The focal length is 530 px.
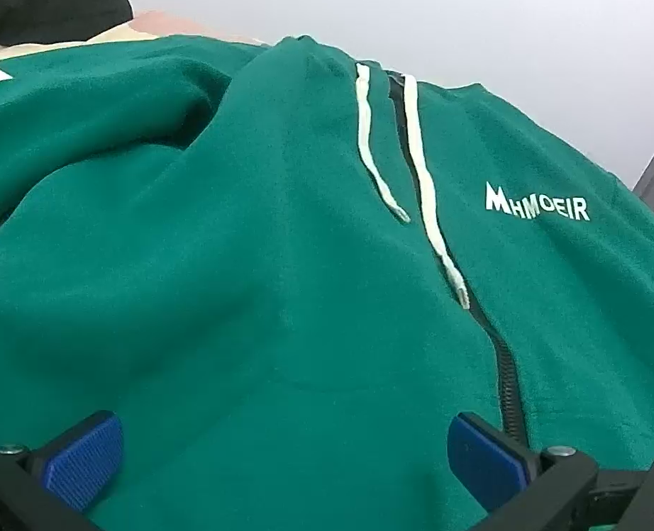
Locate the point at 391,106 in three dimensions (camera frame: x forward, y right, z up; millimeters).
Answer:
(504, 65, 156)

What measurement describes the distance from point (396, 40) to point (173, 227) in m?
1.480

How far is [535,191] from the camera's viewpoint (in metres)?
0.443

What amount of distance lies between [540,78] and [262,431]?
164.4 cm

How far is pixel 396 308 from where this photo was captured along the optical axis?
26.6 centimetres

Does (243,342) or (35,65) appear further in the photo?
(35,65)

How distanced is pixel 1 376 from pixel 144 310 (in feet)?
0.191

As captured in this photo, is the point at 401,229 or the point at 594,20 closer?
the point at 401,229

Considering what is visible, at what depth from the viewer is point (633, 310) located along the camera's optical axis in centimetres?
32.1

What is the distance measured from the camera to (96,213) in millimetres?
217

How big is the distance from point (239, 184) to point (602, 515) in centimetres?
20.2

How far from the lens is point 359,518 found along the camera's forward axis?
17.5cm

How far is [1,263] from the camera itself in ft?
0.577

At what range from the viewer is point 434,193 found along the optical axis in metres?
0.416

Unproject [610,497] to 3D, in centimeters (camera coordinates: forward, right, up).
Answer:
(8.6, 5.7, -4.4)

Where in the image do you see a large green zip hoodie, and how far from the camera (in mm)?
(259, 246), 239 mm

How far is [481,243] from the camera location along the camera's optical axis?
376mm

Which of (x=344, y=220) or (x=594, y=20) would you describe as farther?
(x=594, y=20)
